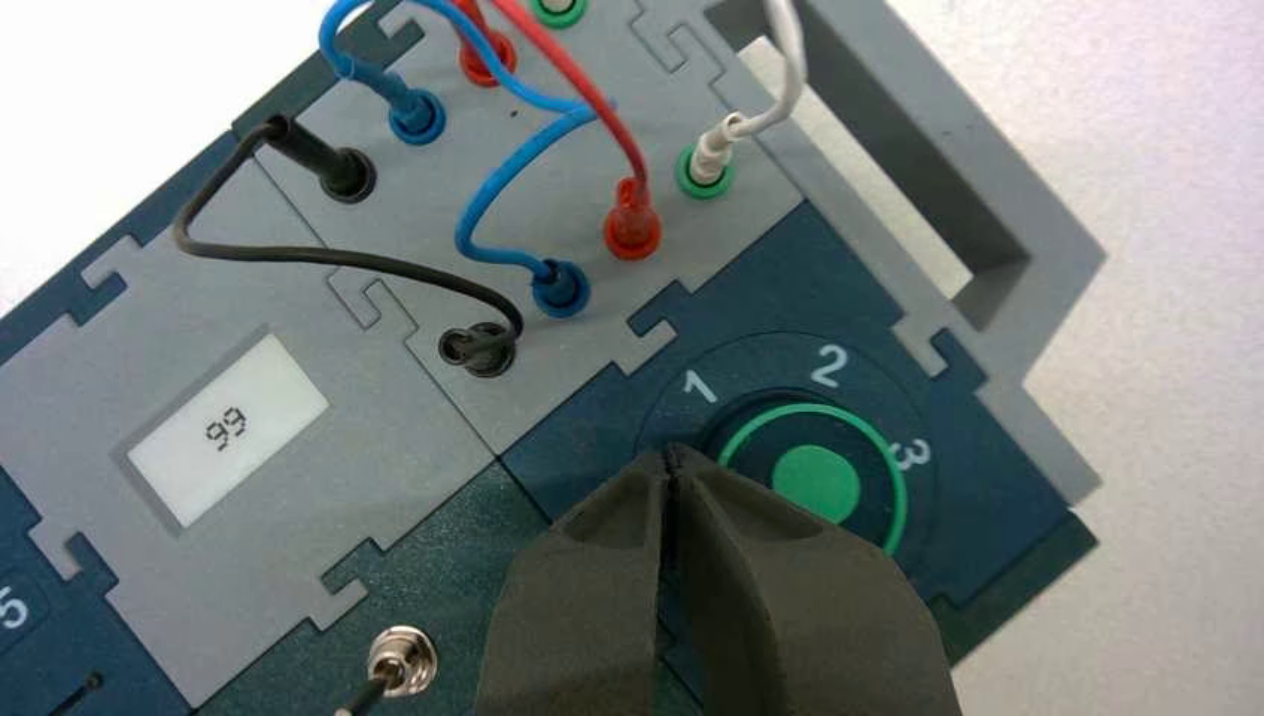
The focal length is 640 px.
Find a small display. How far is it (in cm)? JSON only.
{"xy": [261, 402], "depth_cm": 14.8}
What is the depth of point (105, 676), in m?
0.15
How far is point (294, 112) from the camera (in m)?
0.15
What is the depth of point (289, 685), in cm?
14.5
